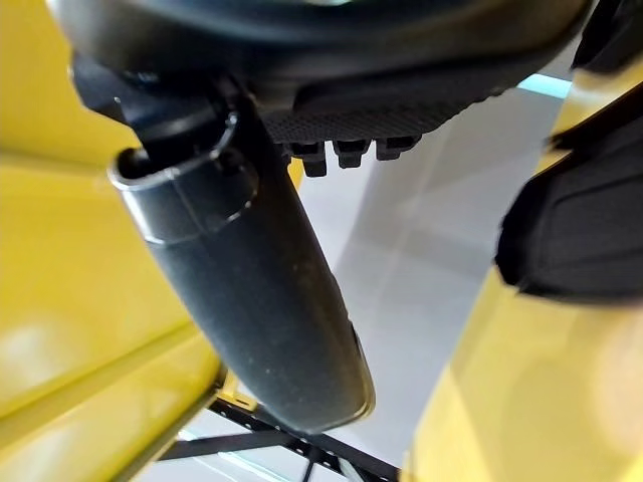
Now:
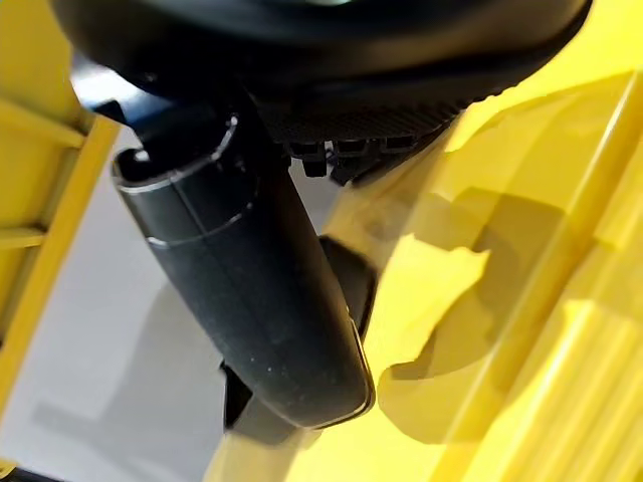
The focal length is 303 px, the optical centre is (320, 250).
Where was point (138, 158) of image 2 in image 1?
on the gripper
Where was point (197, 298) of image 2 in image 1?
on the gripper
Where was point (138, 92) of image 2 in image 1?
moved
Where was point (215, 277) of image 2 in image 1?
on the gripper
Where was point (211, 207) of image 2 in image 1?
on the gripper
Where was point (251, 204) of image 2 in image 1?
on the gripper
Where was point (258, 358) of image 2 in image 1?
on the gripper
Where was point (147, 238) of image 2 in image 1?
on the gripper
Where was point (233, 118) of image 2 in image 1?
on the gripper
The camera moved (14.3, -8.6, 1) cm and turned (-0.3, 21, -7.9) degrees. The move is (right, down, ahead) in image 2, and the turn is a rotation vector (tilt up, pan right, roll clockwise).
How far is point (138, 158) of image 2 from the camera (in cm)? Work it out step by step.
In image 1: it moves with the camera, so can't triangulate
Depth ≈ 5.5 cm
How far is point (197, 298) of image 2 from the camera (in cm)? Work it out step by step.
In image 1: it moves with the camera, so can't triangulate
Depth ≈ 6.1 cm
